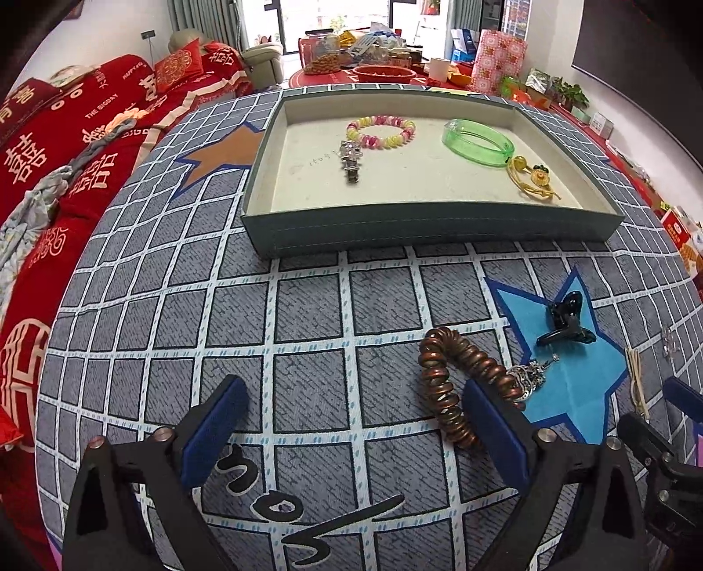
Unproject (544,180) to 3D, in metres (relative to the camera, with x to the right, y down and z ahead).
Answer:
(0.172, -0.110, 0.185)

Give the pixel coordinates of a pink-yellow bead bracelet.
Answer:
[381, 131]

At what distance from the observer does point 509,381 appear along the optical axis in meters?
0.096

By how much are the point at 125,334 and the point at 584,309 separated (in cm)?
30.1

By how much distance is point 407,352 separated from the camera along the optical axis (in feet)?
0.404

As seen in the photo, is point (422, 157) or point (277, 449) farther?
point (422, 157)

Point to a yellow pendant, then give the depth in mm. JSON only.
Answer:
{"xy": [534, 180], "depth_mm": 190}

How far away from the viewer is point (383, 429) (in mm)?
106

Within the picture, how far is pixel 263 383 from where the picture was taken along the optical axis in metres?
0.116

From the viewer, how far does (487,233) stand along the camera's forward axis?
149 mm

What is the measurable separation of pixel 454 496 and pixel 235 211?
0.217 m

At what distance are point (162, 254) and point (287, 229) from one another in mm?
110

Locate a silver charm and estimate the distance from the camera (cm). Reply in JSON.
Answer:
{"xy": [351, 160], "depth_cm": 18.6}

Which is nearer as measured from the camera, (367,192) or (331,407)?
(331,407)

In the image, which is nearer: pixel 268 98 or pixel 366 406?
pixel 366 406

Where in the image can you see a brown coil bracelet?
(443, 391)

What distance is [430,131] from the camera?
230 millimetres

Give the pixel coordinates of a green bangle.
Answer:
[478,142]

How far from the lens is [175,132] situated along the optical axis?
0.288 metres

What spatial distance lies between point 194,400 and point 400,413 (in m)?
0.099

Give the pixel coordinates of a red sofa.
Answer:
[66, 145]

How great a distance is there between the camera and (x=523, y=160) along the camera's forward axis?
19.2 centimetres

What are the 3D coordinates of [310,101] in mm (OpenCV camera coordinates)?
(-47, -215, 233)
